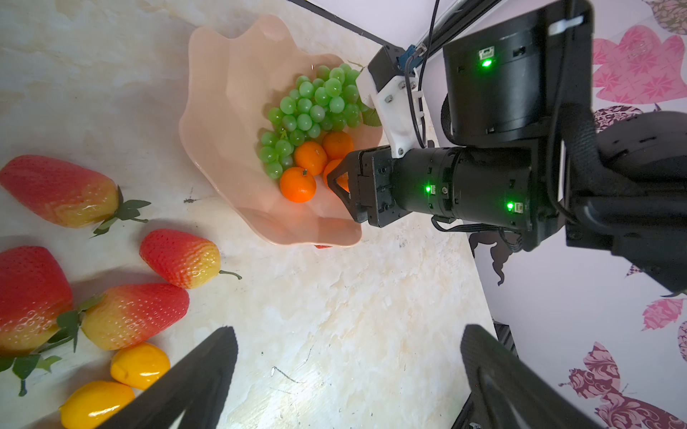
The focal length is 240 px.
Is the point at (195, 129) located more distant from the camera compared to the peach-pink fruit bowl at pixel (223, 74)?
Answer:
no
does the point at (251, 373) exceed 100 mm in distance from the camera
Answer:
yes
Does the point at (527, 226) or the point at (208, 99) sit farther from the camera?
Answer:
The point at (208, 99) is the more distant one.
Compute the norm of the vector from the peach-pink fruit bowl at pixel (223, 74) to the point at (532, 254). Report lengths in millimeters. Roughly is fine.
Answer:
roughly 706 mm
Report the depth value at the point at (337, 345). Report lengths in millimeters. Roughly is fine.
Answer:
Its depth is about 297 mm.
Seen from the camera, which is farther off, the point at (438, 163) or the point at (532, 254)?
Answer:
I think the point at (532, 254).
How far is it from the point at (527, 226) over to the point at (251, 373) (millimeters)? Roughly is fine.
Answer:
Roughly 261 mm in a straight line.
